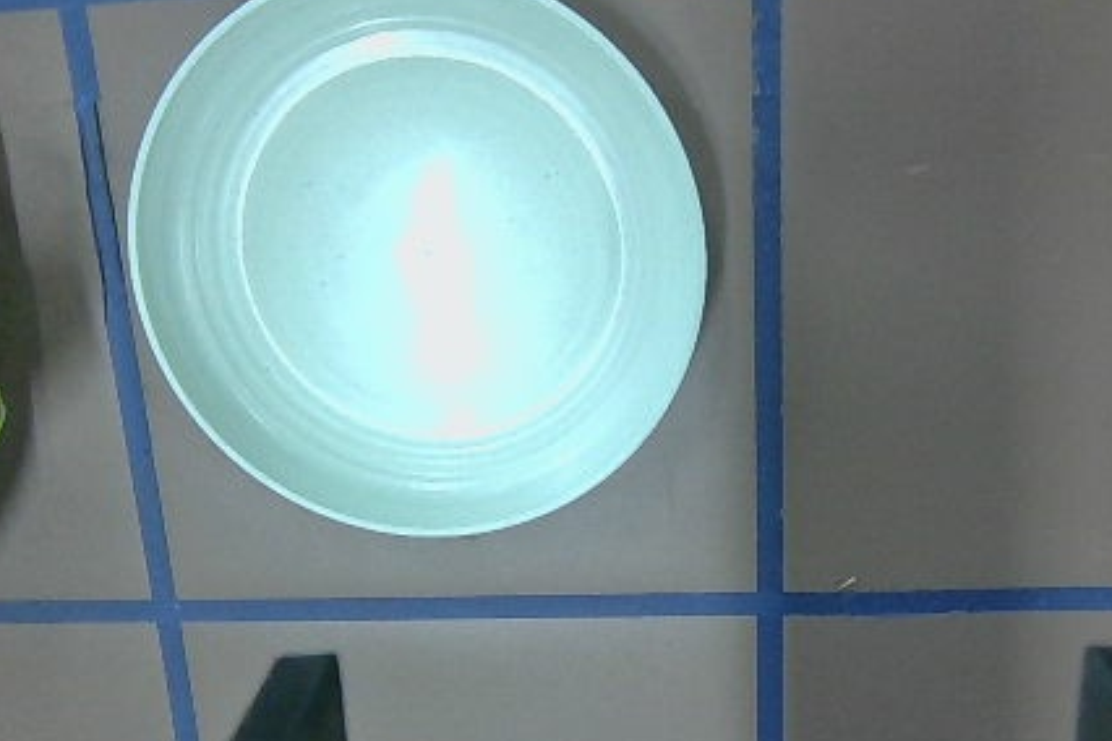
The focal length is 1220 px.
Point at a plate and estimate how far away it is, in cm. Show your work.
Location: (418, 228)
Endpoints: (131, 246), (703, 246)
Size in the image = 703 − 131 = 572 px
Actual size ≈ 19.5 cm
Distance from the camera = focal length × actual size ÷ size in the image = 1220 × 19.5 ÷ 572 = 41.6 cm
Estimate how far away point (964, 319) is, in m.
0.43
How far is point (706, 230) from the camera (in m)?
0.43
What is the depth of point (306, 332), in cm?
44.0
